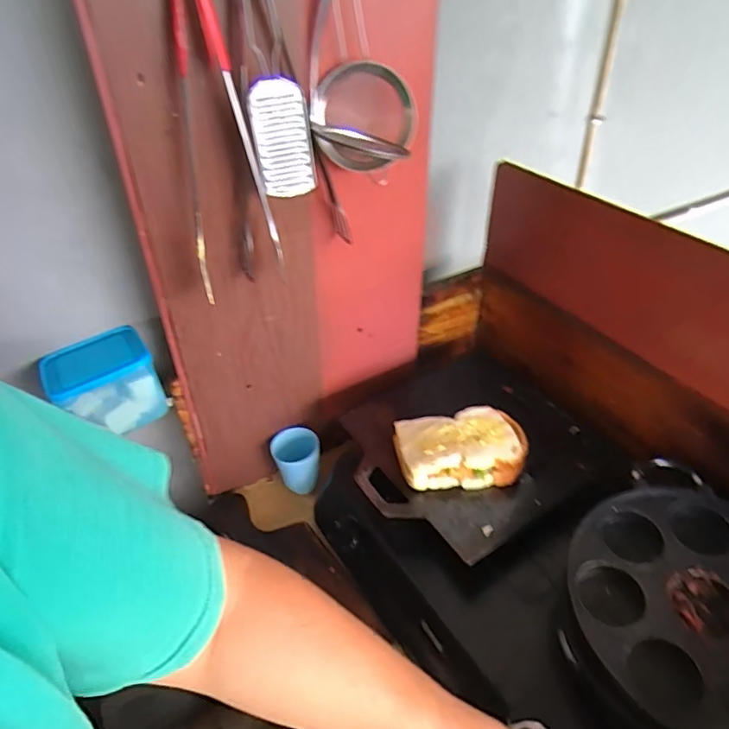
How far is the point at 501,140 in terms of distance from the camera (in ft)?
3.27

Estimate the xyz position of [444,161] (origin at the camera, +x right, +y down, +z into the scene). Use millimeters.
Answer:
(141, -360, 971)

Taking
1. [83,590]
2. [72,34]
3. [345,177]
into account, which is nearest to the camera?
[83,590]

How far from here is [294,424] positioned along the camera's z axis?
0.92 m

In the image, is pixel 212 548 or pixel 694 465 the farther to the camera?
pixel 694 465

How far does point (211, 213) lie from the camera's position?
676 mm

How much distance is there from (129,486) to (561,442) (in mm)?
625

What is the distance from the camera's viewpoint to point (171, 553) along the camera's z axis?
331 millimetres

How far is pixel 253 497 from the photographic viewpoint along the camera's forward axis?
3.162 feet

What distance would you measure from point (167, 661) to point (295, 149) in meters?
0.50

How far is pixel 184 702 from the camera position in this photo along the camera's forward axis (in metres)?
1.18

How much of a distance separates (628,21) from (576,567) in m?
0.97

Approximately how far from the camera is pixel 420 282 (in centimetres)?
90.9

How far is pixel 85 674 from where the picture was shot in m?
0.32

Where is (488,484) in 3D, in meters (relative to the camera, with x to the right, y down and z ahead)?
(0.164, 0.158, 0.728)

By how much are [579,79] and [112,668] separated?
113.9 centimetres

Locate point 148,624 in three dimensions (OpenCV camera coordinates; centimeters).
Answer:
(-12.4, 14.9, 31.6)

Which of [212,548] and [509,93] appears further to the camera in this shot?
[509,93]

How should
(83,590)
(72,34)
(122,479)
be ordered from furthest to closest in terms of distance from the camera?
1. (72,34)
2. (122,479)
3. (83,590)

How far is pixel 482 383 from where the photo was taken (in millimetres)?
901

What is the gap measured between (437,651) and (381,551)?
14.9cm

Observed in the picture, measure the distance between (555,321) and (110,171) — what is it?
26.10 inches
